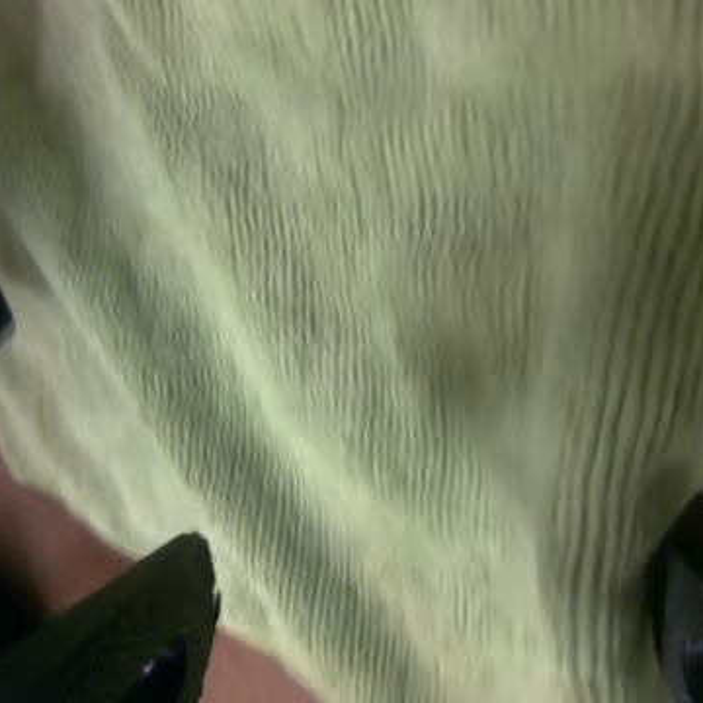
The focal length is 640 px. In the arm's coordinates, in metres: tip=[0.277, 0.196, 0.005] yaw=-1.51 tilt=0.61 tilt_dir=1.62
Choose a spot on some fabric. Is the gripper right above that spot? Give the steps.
Fabric: pixel (414, 247)
Spot straight below the gripper: (484, 521)
Error right in the picture ≈ -0.015 m
Error up in the picture ≈ 0.045 m
Picture right, in the arm's axes = (cos(yaw), sin(yaw)) = (cos(-1.51), sin(-1.51)) = (0.061, -0.998)
Picture up, in the arm's axes = (-sin(yaw), cos(yaw)) = (0.998, 0.061)
Move = error right × picture right + error up × picture up = -0.015 × (0.061, -0.998) + 0.045 × (0.998, 0.061) = (0.044, 0.018) m
Goal = tip + move = (0.277, 0.196) + (0.044, 0.018) = (0.321, 0.214) m
Distance to move = √(0.044² + 0.018²) = 0.048 m
Lined up (within 0.02 m)? 0.048 ≥ 0.02, so no
